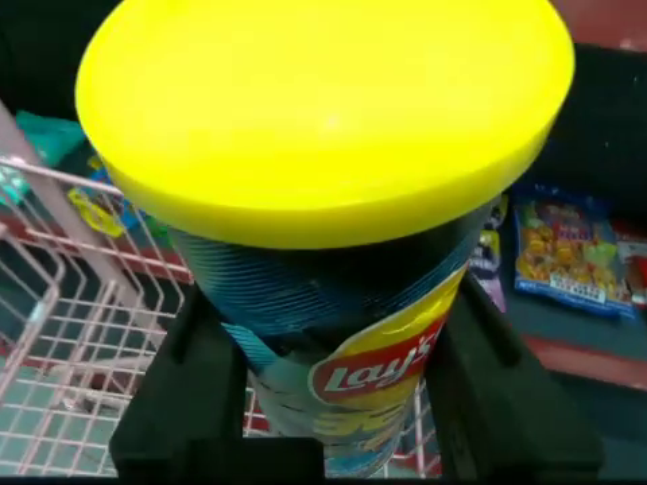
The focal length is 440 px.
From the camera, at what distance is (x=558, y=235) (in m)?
0.681

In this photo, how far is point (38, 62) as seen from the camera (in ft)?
2.238

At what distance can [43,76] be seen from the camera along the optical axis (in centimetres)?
70.1

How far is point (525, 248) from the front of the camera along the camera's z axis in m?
0.657

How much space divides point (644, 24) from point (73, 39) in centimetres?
70.1

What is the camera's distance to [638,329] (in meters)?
0.625

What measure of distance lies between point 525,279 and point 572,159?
0.813 ft

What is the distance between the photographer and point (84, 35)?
2.110ft

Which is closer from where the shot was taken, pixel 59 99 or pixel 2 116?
pixel 2 116

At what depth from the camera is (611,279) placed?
0.638m

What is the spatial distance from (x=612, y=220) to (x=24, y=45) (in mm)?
1006

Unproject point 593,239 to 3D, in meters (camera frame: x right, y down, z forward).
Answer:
(0.411, -0.004, 0.688)

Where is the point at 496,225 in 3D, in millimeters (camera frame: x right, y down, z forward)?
(272, -25, 704)

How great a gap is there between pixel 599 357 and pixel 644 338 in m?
0.077

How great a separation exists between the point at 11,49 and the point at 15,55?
12 mm

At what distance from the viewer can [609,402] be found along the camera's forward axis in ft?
3.257

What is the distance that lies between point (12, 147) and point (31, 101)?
0.518m

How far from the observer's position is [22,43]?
2.167 ft

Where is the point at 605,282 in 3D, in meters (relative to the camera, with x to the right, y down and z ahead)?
(0.395, 0.056, 0.632)
